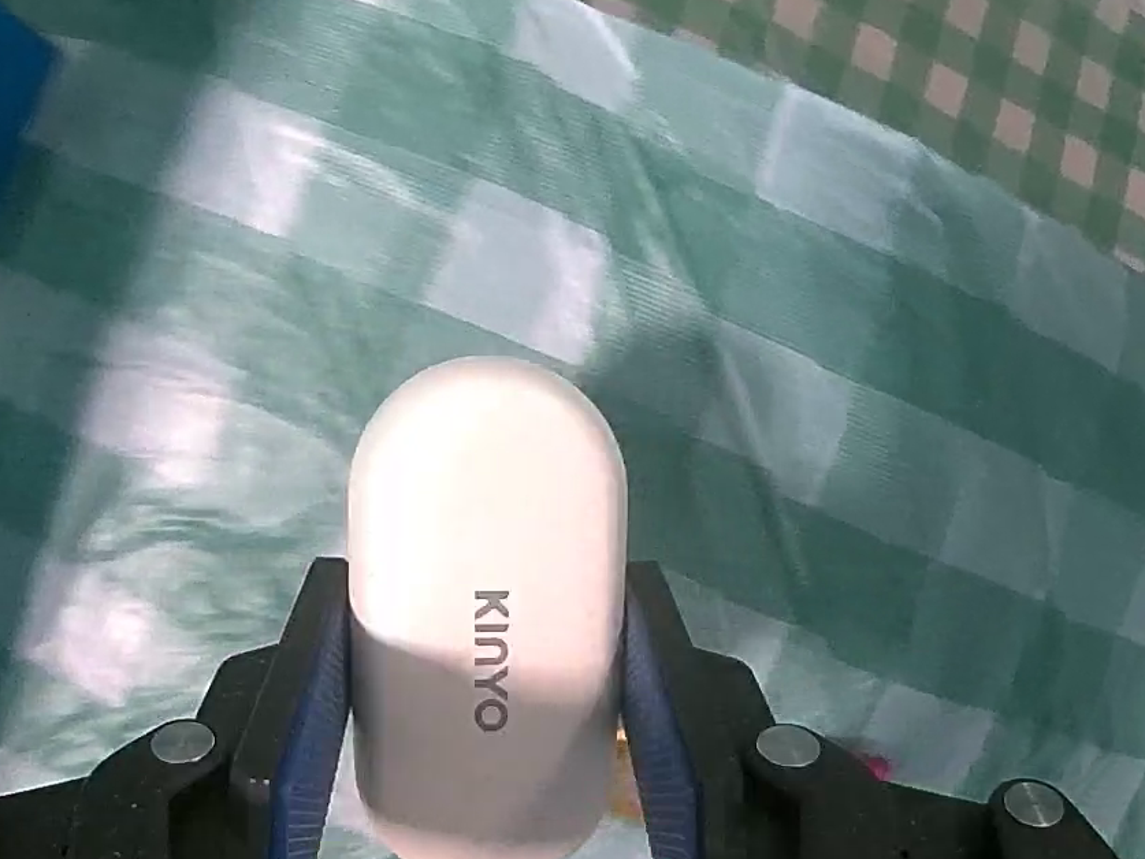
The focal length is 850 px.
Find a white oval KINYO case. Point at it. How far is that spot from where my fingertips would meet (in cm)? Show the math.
Where the fingertips would meet: pixel (492, 606), depth ~ 12.9 cm
White oval KINYO case: pixel (484, 512), depth ~ 9.9 cm
Forward = object depth - fingertip depth = 9.9 - 12.9 = -3.0 cm
Right of the fingertips ~ -0.1 cm
Down from the fingertips ~ -2.0 cm
Straight-line distance = sqrt(forward**2 + right**2 + down**2) = sqrt((-3.0)**2 + (-0.1)**2 + (-2.0)**2) = 3.6 cm
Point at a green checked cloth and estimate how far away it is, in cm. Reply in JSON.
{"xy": [993, 512], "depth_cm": 16.9}
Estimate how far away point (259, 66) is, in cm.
18.0
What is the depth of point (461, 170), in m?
0.18
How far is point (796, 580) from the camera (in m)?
0.17
